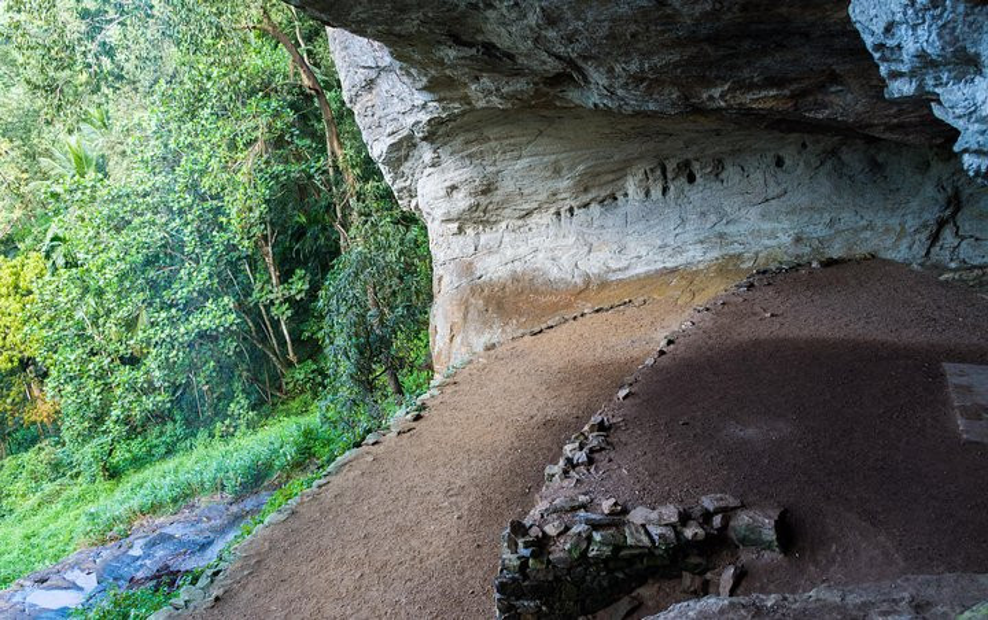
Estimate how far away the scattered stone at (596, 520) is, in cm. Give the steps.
Edge pixels: (575, 515), (623, 522)
Real span ~ 24.8 cm
Span in pixels = sqrt((623 - 575)**2 + (522 - 515)**2) = 49 px
Focal length ~ 700 px
Depth = focal length * real span / span in pixels = 700 * 24.8 / 49 = 354.3 cm
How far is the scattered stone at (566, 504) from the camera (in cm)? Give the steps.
Edge pixels: (546, 508), (591, 500)
Real span ~ 25.2 cm
Span in pixels = sqrt((591 - 546)**2 + (508 - 500)**2) = 46 px
Depth = focal length * real span / span in pixels = 700 * 25.2 / 46 = 383.5 cm
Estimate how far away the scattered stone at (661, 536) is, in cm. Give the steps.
Edge pixels: (648, 534), (675, 534)
Real span ~ 13.1 cm
Span in pixels = 675 - 648 = 27 px
Depth = focal length * real span / span in pixels = 700 * 13.1 / 27 = 339.6 cm
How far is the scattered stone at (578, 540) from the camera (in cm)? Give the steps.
Edge pixels: (582, 524), (573, 560)
Real span ~ 18.4 cm
Span in pixels = sqrt((582 - 573)**2 + (560 - 524)**2) = 37 px
Depth = focal length * real span / span in pixels = 700 * 18.4 / 37 = 348.1 cm
